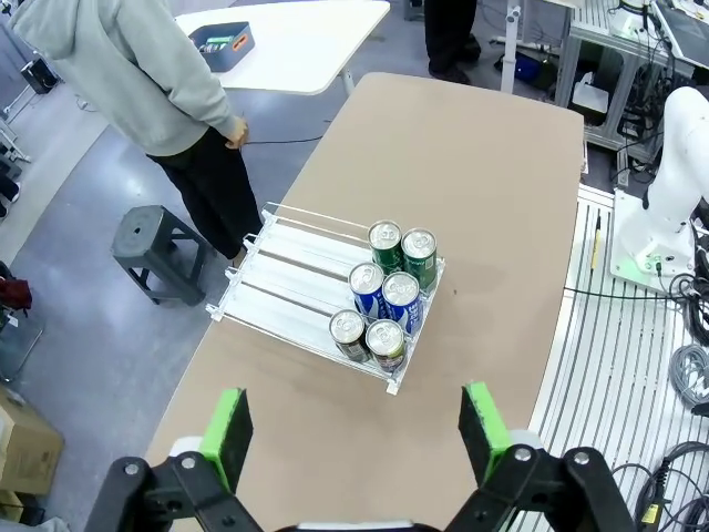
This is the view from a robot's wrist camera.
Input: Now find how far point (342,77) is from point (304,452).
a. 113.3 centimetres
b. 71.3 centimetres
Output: a.
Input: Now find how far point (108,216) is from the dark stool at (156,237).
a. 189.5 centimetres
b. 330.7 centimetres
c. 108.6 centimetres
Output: c.
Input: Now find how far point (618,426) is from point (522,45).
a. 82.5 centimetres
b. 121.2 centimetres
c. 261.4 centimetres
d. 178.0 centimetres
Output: c.
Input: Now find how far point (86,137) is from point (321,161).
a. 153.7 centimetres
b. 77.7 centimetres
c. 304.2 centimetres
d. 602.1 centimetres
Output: c.
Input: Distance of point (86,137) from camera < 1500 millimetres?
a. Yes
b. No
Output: b.
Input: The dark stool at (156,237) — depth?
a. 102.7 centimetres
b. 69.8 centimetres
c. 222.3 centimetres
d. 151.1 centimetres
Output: d.
